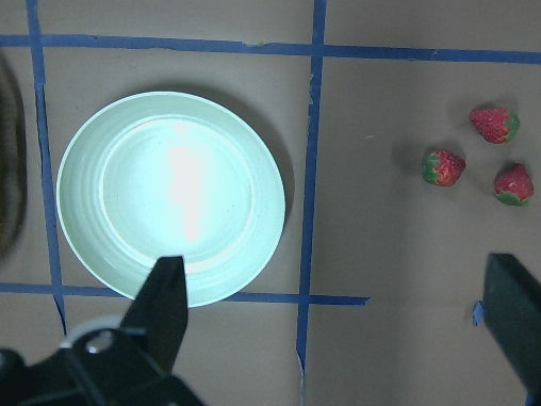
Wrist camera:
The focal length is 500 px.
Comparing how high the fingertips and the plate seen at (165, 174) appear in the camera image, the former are lower.
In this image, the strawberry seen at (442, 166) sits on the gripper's right.
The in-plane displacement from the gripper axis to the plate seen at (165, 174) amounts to 5.3 inches to the left and 1.7 inches down.
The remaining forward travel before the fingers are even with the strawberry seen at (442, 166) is 10.3 inches.
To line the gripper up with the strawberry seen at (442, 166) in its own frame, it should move 4.1 inches to the right and 1.2 inches down.
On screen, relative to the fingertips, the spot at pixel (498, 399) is lower.
